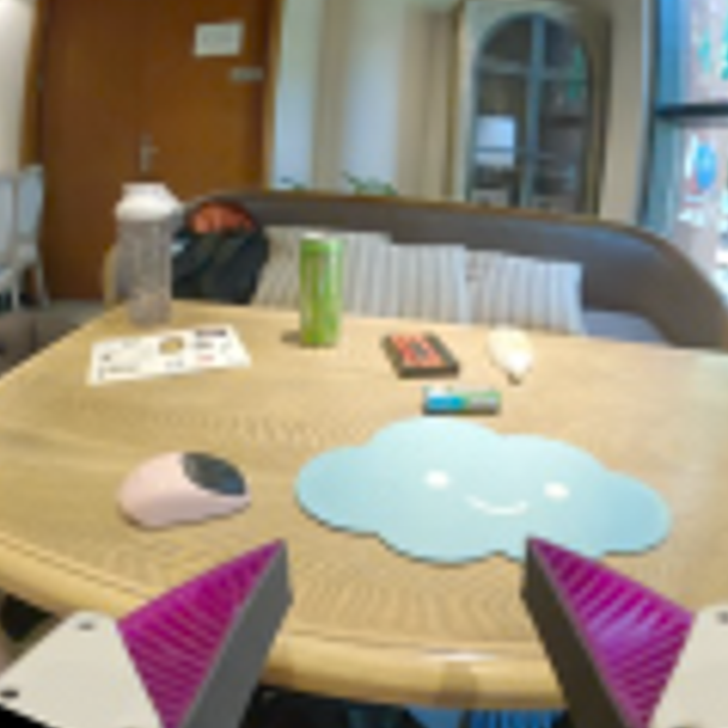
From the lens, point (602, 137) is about 2.6m away.
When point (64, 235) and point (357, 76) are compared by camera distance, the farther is point (64, 235).
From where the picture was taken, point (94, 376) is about 0.6m away.
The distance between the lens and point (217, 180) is 3.2m.
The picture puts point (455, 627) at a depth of 0.3m.
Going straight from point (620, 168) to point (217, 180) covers 2.4m.
